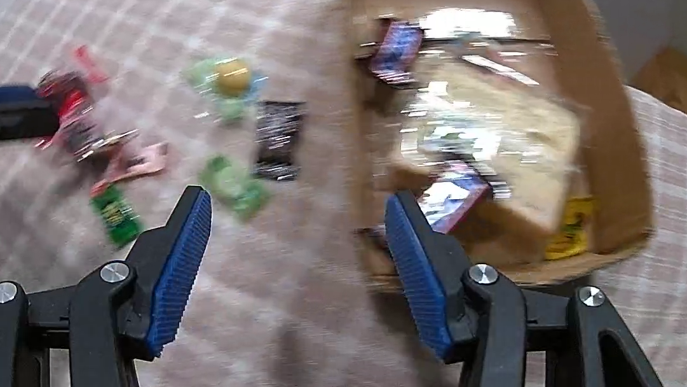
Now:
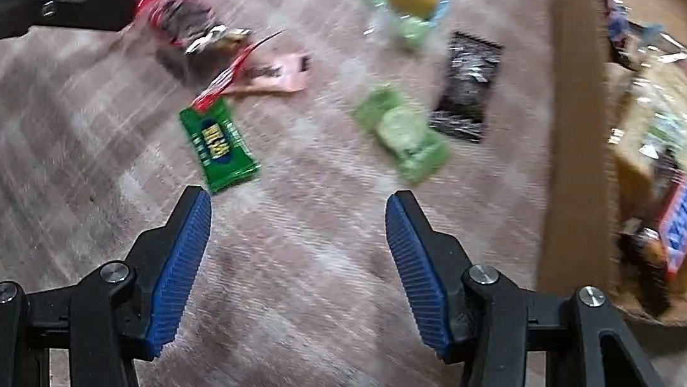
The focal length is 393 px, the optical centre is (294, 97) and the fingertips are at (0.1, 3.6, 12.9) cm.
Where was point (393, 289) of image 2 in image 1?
[248, 296]
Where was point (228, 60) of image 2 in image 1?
[112, 158]
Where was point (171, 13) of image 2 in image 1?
[70, 133]
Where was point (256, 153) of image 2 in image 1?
[140, 217]
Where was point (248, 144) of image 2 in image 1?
[135, 213]
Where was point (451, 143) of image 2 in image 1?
[271, 185]
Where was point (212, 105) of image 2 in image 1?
[105, 191]
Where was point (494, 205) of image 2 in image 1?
[314, 224]
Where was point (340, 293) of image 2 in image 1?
[207, 303]
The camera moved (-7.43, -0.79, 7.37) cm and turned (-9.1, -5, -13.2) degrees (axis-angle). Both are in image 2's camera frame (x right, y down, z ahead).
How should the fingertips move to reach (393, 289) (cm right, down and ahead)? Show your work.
Same point in image 1: (248, 296)
Lens distortion: too large to triangulate
Estimated depth: about 15.1 cm
Right of the camera: about 4.3 cm
Down from the camera: about 8.3 cm
Offset = (right, down, depth) - fingertips = (4.3, 8.3, 15.1) - (0.1, 3.6, 12.9) = (4.2, 4.7, 2.2) cm
If I closed now, would that point be between the fingertips? no
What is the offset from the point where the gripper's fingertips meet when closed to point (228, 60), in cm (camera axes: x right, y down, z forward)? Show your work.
Same point in image 1: (112, 158)
Lens distortion: too large to triangulate
Estimated depth: about 18.7 cm
Right of the camera = (x - centre x) * depth / focal length = (228 - 294) * 18.7 / 393 = -3.1 cm
Down from the camera = (y - centre y) * depth / focal length = (60 - 97) * 18.7 / 393 = -1.8 cm
Offset = (right, down, depth) - fingertips = (-3.1, -1.8, 18.7) - (0.1, 3.6, 12.9) = (-3.2, -5.4, 5.8) cm
If I closed now, would that point be between the fingertips? no
